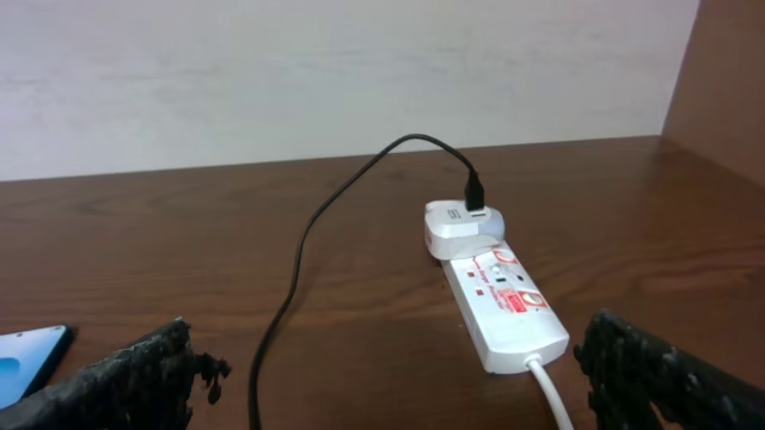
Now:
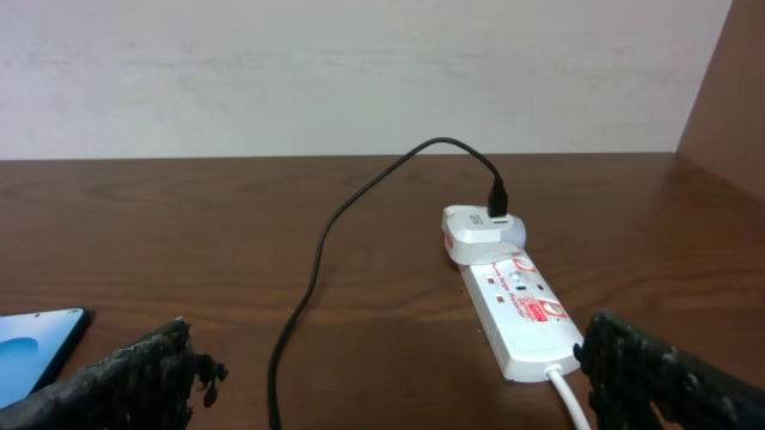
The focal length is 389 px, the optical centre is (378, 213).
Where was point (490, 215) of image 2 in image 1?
[468, 209]
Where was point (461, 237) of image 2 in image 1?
[439, 232]
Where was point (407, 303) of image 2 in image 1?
[389, 302]
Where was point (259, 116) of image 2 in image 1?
[241, 123]
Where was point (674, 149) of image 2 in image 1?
[659, 132]
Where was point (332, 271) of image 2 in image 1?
[315, 274]
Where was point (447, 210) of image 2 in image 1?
[428, 206]
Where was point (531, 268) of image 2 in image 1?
[511, 259]
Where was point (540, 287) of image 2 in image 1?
[520, 277]
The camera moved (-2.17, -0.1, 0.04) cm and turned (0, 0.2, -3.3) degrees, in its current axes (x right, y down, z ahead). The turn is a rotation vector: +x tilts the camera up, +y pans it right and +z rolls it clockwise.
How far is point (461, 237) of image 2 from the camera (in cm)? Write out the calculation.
In image 1: (439, 232)
Lens distortion: small
Without the rotation = (439, 232) rotated by (0, -0.2, 3.3) degrees = (436, 235)
Parallax in x = 436 − 461 = -25 px
Pixels from centre = 436 − 378 = 58 px
Depth = (focal length × move right − pixels from centre × move ahead) / parallax = (389 × (-2.17) − 58 × 0.04) / (-25) = (-844.13 − 2.32) / (-25) = -846.45 / (-25) = 33.9 cm
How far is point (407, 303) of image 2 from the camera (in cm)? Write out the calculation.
In image 1: (389, 302)
Lens distortion: small
Without the rotation = (389, 302) rotated by (0, -0.2, 3.3) degrees = (383, 302)
Parallax in x = 383 − 407 = -24 px
Pixels from centre = 383 − 378 = 5 px
Depth = (focal length × move right − pixels from centre × move ahead) / parallax = (389 × (-2.17) − 5 × 0.04) / (-24) = (-844.13 − 0.2) / (-24) = -844.33 / (-24) = 35.2 cm
